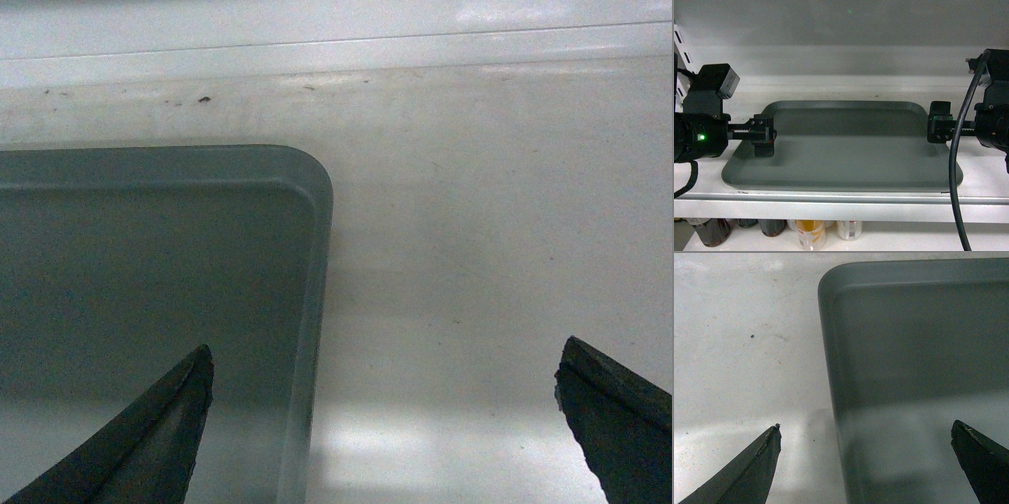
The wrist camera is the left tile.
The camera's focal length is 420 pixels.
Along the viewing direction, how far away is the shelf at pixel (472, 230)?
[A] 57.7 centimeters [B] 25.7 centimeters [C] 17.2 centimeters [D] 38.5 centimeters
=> [C] 17.2 centimeters
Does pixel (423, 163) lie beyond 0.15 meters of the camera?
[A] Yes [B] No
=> [A] Yes
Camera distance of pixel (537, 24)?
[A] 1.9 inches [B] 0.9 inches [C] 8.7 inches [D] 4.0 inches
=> [C] 8.7 inches
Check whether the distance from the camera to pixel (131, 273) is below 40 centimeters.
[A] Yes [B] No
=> [A] Yes
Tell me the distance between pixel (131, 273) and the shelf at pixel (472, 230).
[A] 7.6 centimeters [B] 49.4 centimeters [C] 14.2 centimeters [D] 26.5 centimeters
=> [C] 14.2 centimeters
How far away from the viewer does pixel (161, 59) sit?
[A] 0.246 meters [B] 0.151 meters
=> [A] 0.246 meters
